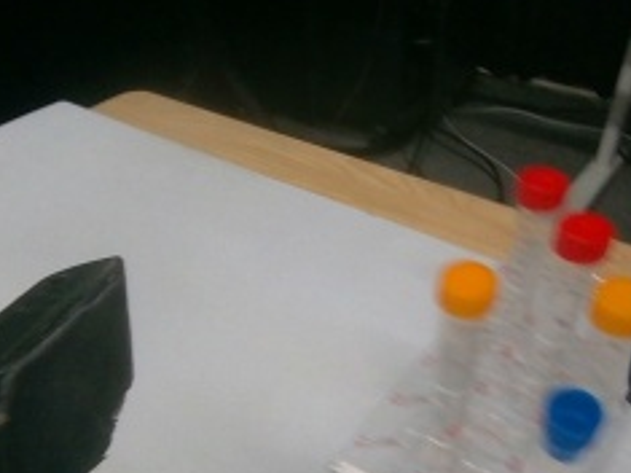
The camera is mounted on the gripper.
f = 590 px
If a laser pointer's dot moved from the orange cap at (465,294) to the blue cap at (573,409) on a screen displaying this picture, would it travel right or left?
Right.
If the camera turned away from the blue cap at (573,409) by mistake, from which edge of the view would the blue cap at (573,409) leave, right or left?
Right.
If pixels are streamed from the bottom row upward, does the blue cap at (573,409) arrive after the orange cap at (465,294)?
No.
